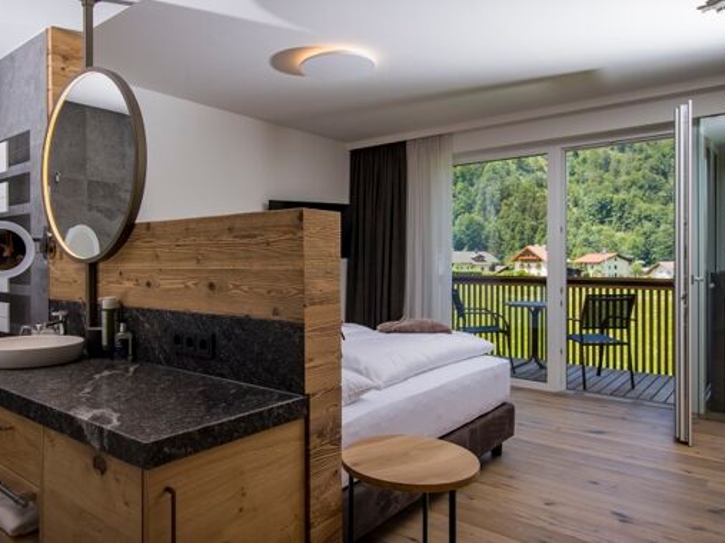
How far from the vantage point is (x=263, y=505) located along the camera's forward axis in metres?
1.28

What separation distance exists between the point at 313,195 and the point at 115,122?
338 centimetres

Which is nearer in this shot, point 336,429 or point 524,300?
point 336,429

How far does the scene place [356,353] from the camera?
2.56 m

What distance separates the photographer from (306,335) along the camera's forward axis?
1.37 m

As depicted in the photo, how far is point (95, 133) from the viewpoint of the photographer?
206 centimetres

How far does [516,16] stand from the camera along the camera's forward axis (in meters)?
2.77

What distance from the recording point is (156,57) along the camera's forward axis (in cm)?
312

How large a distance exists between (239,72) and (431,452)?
8.81ft

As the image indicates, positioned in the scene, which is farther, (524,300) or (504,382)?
(524,300)

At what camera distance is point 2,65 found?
263cm

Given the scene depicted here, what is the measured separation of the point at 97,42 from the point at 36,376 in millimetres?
2063

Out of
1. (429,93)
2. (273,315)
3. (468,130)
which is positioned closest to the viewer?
(273,315)

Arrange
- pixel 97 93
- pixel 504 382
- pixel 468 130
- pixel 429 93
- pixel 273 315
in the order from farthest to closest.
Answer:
1. pixel 468 130
2. pixel 429 93
3. pixel 504 382
4. pixel 97 93
5. pixel 273 315

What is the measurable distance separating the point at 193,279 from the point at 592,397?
386 centimetres

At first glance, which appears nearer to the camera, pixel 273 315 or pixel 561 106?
pixel 273 315

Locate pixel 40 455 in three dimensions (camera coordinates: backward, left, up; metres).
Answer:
(-1.31, 0.81, -0.47)

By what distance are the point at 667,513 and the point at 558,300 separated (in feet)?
7.92

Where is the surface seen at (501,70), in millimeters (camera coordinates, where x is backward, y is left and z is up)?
(-3588, -868, 1275)

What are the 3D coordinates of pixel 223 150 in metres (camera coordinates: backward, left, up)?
(-4.32, 1.12, 0.97)

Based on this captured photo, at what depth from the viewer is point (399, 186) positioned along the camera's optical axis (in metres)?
5.33

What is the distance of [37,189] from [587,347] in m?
4.31

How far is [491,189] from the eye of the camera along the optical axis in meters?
5.14
